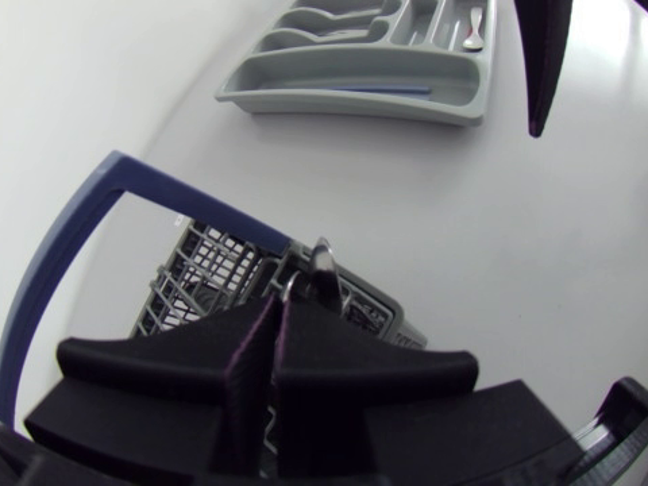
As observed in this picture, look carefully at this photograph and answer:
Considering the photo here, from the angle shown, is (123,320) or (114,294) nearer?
(123,320)

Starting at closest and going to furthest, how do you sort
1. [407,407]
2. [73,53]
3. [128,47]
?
[407,407] < [73,53] < [128,47]

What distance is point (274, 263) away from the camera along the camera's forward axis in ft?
0.471

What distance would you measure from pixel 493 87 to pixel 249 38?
1.864 ft

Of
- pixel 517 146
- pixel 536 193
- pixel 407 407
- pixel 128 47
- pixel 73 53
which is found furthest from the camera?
pixel 128 47

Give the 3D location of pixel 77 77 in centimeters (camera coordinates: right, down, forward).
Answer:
(-48.3, -32.3, 39.2)

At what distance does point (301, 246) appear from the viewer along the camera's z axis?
142 millimetres

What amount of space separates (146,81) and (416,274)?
66.5 cm

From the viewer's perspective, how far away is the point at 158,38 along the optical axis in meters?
0.507

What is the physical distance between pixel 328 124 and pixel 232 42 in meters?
0.506

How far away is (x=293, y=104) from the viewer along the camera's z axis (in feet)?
1.121

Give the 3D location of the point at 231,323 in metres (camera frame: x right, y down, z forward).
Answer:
(-0.022, 0.020, 0.070)

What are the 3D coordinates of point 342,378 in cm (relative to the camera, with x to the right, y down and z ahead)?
(0.3, 1.9, 4.0)

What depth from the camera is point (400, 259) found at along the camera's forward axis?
243 millimetres

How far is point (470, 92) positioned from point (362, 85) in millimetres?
134

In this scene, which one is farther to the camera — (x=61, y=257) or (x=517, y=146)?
(x=517, y=146)

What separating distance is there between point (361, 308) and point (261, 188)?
262mm

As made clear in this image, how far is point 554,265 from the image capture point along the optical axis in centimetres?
18.2

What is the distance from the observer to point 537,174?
0.210 meters

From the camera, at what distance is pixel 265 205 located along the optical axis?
0.333 m

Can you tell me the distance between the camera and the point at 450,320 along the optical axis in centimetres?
20.8

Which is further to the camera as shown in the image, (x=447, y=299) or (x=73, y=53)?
(x=73, y=53)

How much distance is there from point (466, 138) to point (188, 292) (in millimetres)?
263
